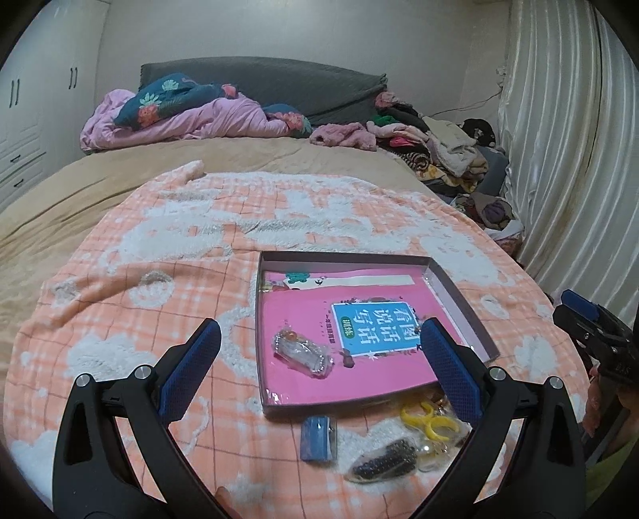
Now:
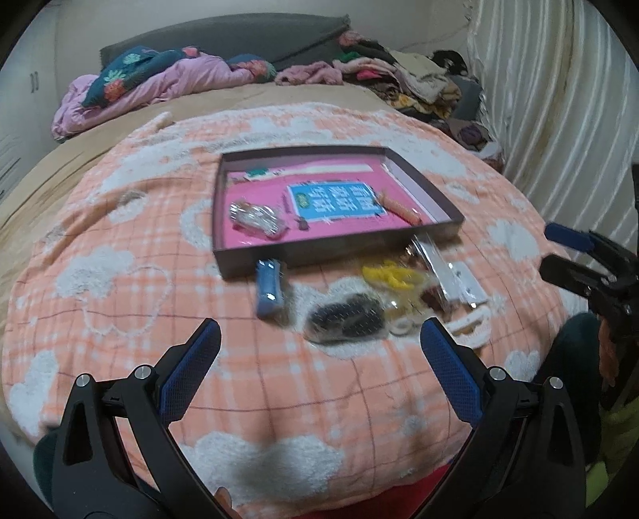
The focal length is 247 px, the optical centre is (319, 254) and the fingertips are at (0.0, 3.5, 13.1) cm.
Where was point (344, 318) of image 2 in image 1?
[385, 470]
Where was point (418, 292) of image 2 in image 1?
[452, 443]
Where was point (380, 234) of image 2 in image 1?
[423, 386]
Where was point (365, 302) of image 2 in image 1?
[403, 451]
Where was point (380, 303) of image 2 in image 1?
[415, 449]
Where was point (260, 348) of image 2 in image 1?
[303, 488]
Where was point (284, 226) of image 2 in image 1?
[330, 363]
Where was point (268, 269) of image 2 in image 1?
[317, 428]
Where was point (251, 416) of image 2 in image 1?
out of view
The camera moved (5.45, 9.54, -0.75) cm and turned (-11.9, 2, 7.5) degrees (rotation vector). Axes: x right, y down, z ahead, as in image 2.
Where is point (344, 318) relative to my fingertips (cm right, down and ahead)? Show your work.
In image 1: (385, 470)
Lens distortion: too large to triangulate
Depth ~ 19.4 cm
Right of the camera ~ 2.1 cm
Down from the camera ~ 5.2 cm
Offset = (right, down, depth) - fingertips = (2.1, 5.2, 19.4) - (0.0, 3.5, 13.1) = (2.1, 1.7, 6.3) cm
Would closing now pinch that exact spot? no
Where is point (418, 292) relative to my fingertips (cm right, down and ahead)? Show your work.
In image 1: (452, 443)
Lens distortion: too large to triangulate
Depth ~ 21.9 cm
Right of the camera ~ 9.5 cm
Down from the camera ~ 3.7 cm
Offset = (right, down, depth) - fingertips = (9.5, 3.7, 21.9) - (0.0, 3.5, 13.1) = (9.5, 0.2, 8.8) cm
Would closing now pinch that exact spot? no
